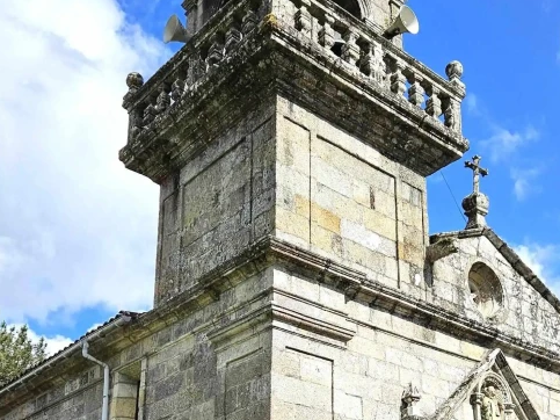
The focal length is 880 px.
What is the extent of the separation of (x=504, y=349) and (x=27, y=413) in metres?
7.58

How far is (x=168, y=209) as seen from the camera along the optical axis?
39.8 feet

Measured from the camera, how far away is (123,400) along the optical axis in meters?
11.7

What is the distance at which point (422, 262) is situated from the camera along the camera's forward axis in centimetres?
1145

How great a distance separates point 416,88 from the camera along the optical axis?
12.2m

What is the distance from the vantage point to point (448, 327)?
1108 centimetres

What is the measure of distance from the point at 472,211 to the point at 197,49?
4.75 m

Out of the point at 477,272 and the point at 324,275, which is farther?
the point at 477,272

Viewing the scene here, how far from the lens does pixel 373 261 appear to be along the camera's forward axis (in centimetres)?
1082

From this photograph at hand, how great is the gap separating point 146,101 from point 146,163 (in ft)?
3.13

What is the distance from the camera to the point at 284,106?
10554mm

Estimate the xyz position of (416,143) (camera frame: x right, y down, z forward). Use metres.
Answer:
(1.85, -0.90, 11.91)

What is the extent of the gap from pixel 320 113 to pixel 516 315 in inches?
167

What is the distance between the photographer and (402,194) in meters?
11.7

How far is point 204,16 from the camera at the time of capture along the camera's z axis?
1352cm

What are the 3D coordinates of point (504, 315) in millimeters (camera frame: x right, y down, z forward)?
(3167, 1479, 12314)

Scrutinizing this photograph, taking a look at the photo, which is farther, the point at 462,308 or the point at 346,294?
the point at 462,308

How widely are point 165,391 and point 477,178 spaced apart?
6079 mm

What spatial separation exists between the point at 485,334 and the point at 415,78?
364 centimetres

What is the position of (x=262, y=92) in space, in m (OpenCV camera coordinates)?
(-0.21, -1.42, 10.70)

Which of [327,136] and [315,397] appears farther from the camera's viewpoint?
[327,136]
